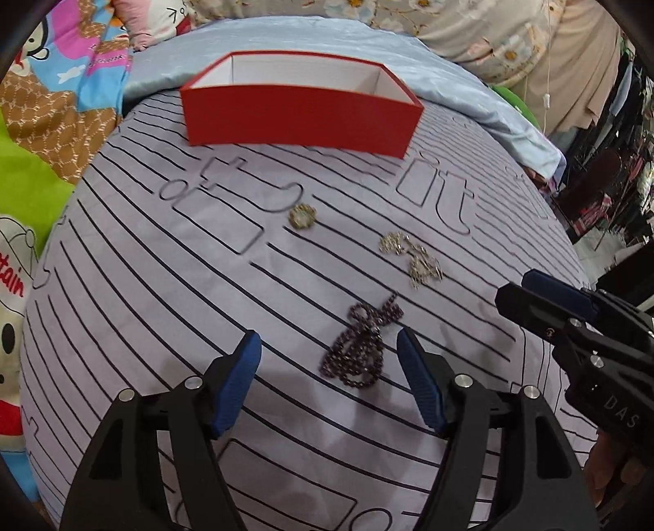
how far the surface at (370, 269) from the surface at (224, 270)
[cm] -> 9.6 cm.
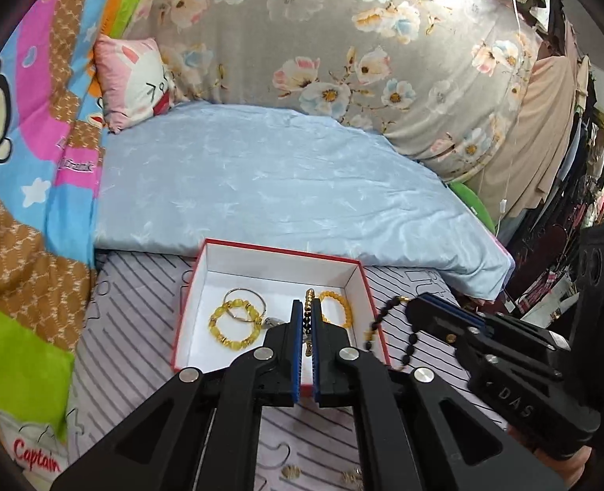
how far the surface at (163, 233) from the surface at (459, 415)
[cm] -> 38.5 cm.
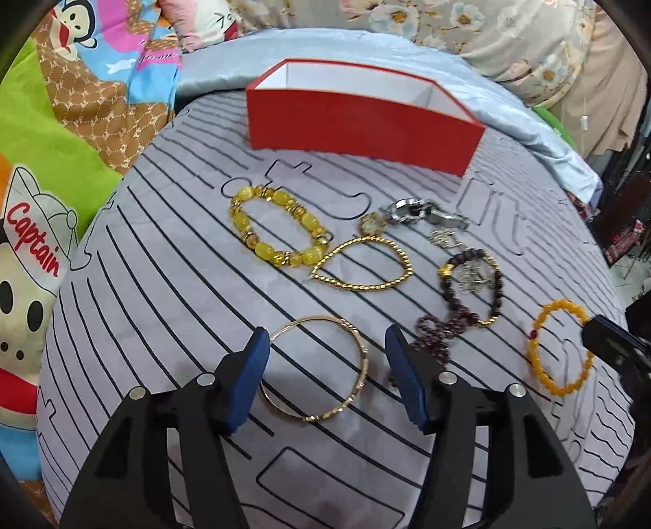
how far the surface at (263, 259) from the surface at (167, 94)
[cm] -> 38.0 cm.
